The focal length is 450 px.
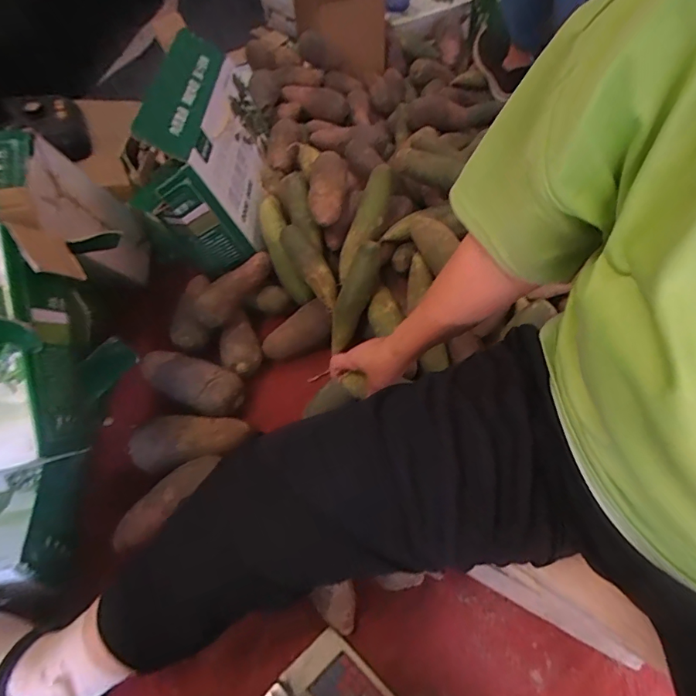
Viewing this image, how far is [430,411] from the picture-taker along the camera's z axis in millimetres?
380

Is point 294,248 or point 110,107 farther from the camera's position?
point 110,107

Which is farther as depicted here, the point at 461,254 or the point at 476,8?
the point at 476,8

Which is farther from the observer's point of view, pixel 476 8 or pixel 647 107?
pixel 476 8

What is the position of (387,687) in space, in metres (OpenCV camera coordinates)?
(0.045, 0.395, 0.527)

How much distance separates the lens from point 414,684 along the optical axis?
537mm

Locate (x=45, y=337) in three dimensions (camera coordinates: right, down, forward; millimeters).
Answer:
(-332, -11, 496)

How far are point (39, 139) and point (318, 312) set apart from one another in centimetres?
47.4

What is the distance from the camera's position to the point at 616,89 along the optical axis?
0.204 meters

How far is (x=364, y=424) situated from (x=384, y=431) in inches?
0.68

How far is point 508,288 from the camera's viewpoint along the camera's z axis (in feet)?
1.467

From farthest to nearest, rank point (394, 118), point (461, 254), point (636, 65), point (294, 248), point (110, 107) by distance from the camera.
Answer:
point (394, 118) > point (110, 107) > point (294, 248) > point (461, 254) > point (636, 65)

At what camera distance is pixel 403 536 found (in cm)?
35.6

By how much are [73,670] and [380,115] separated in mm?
1348

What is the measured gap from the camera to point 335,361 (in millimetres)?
644

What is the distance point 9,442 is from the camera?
455 millimetres

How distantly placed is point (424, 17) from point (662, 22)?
5.624 ft

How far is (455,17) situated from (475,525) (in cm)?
170.4

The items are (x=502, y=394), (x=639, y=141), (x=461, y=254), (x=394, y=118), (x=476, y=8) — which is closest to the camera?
(x=639, y=141)

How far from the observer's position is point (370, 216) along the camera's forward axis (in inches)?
32.12

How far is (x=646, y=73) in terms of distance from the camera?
19.6cm

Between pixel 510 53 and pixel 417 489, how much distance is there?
141.5 centimetres

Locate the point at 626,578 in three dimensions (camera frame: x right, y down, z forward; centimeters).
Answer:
(22.4, 18.5, 36.5)
